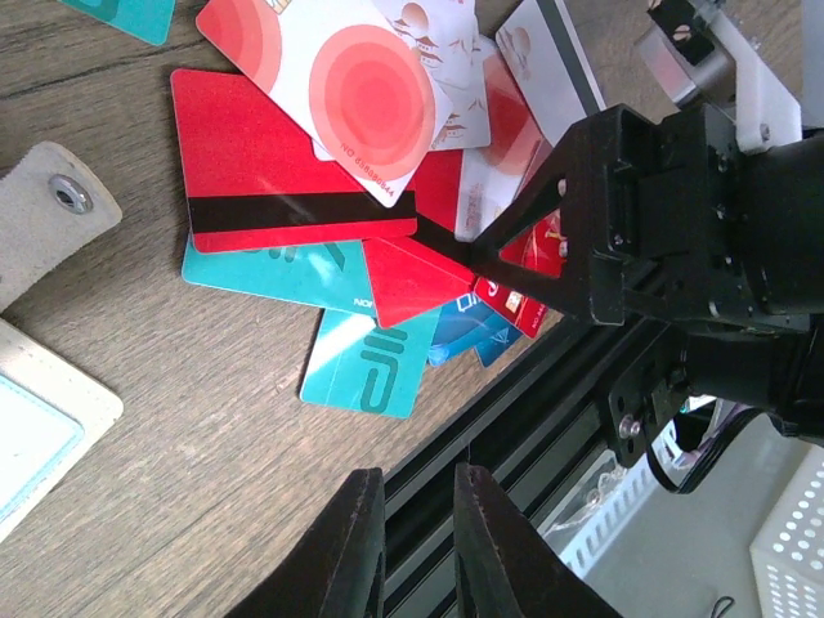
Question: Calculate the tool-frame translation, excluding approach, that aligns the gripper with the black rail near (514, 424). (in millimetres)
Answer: It's 51 mm right and 96 mm down.

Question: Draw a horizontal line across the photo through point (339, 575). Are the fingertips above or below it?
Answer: In the photo, the fingertips are above point (339, 575).

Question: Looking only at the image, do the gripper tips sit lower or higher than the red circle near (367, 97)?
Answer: In the image, the gripper tips appear lower than the red circle near (367, 97).

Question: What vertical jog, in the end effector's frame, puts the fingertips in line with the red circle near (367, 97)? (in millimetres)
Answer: It's 66 mm up.

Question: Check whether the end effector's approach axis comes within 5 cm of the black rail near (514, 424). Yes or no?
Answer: no

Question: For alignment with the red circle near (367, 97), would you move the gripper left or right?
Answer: Should be left.

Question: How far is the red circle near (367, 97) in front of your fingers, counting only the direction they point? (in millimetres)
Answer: Roughly 126 mm.

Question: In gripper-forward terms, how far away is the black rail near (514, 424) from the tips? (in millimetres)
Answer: 149 mm.

